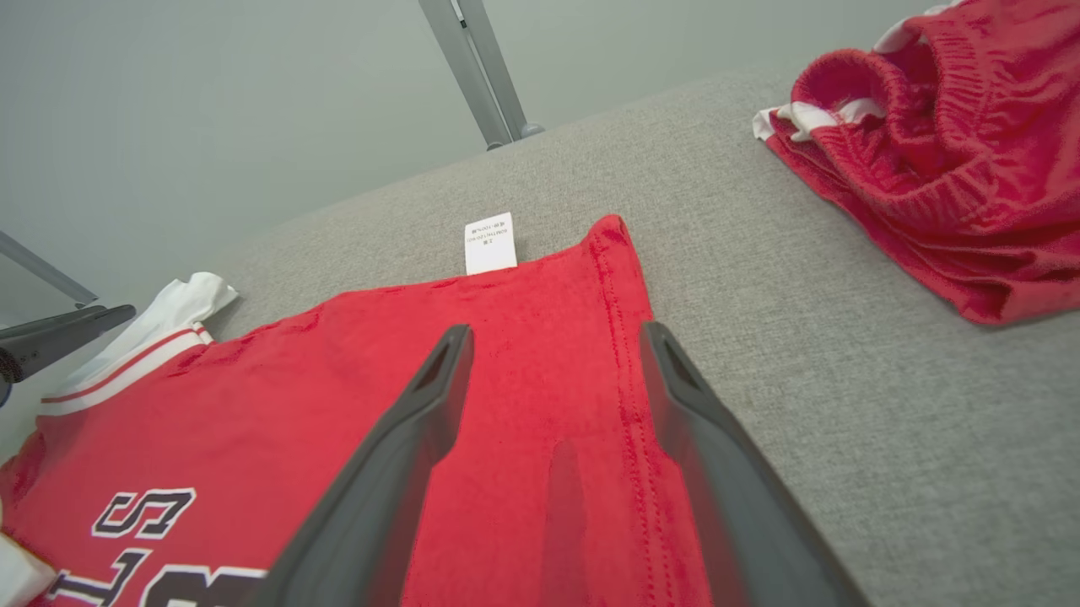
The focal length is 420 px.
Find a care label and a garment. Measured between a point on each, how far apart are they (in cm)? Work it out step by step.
Care label: pixel (489, 233), depth: about 21.6 cm
Garment: pixel (924, 129), depth: about 15.4 cm
Offset in the image plane: about 17.7 cm
Depth offset = 21.6 - 15.4 = 6.2 cm
Distance = sqrt(offset in the image plane^2 + depth offset^2) = sqrt(17.7^2 + 6.2^2) = 18.8 cm
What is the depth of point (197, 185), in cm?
70.0
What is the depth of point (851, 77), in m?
0.181
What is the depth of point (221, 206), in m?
0.737
